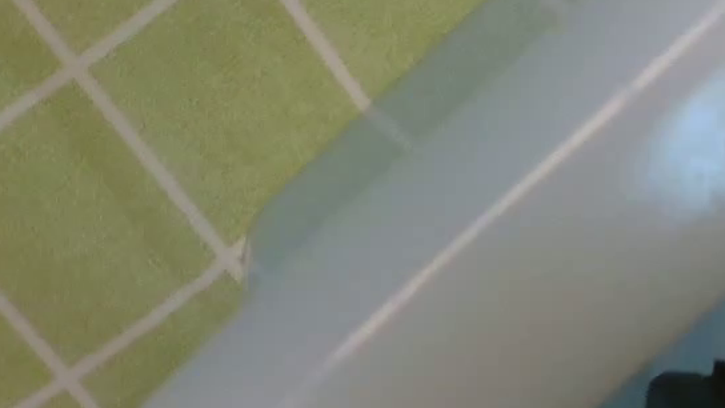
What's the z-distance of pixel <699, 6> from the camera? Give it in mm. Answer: about 89 millimeters
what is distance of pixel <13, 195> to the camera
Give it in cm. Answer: about 22.2 centimeters
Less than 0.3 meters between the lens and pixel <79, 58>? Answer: yes
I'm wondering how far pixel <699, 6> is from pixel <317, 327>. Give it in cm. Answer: about 3.7 centimeters
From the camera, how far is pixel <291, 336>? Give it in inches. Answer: about 3.6 inches
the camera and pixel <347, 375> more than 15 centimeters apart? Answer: no
